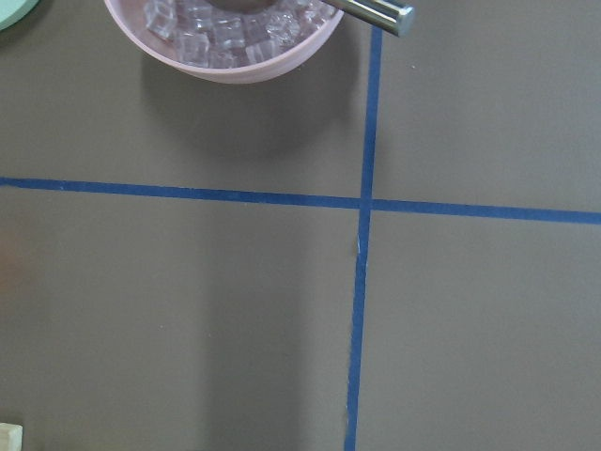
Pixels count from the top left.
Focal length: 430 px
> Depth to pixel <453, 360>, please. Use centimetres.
approximately 38.0 centimetres
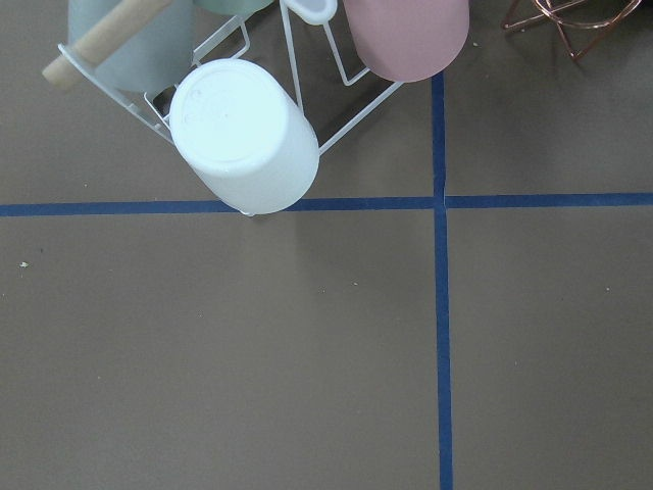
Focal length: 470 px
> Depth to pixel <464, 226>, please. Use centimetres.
approximately 36.8 centimetres
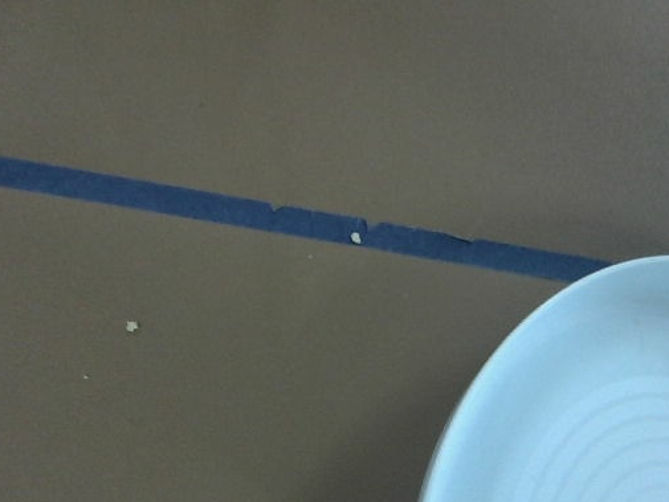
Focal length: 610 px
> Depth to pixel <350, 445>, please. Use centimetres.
approximately 19.6 centimetres
